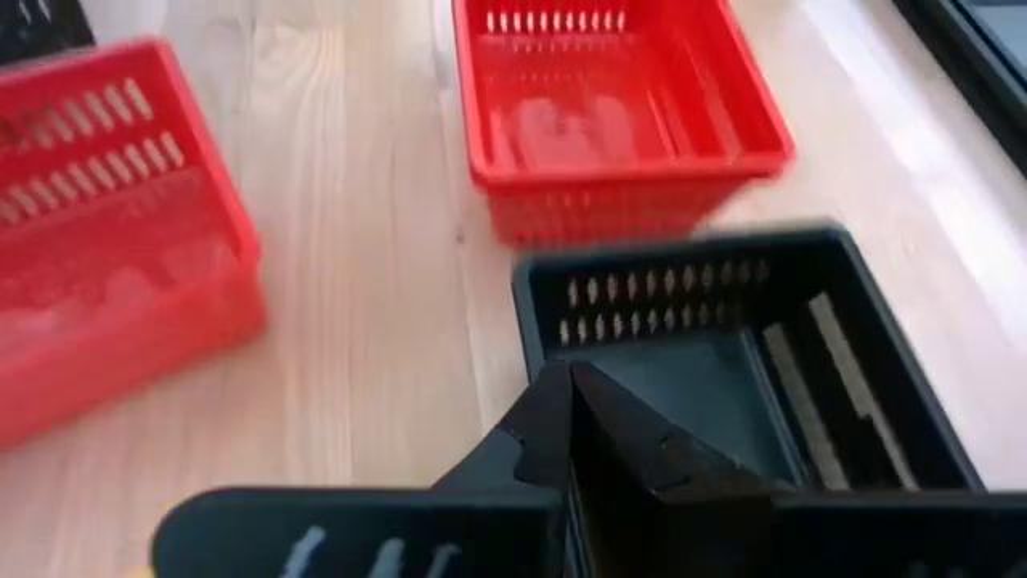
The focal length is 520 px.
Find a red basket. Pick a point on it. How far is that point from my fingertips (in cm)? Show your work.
Where the fingertips would meet: at (562, 381), depth ≈ 10.9 cm
Red basket: at (130, 251), depth ≈ 20.7 cm
Ahead = object depth − fingertip depth = 20.7 − 10.9 = 9.8 cm
Right of the fingertips ≈ -16.4 cm
Down from the fingertips ≈ -3.5 cm
Total distance = √(ahead² + right² + down²) = √(9.8² + (-16.4)² + (-3.5)²) = 19.4 cm
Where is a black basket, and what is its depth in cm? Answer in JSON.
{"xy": [735, 326], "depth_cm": 20.6}
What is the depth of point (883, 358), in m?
0.156
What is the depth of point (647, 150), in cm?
24.8
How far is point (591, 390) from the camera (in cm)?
8.8
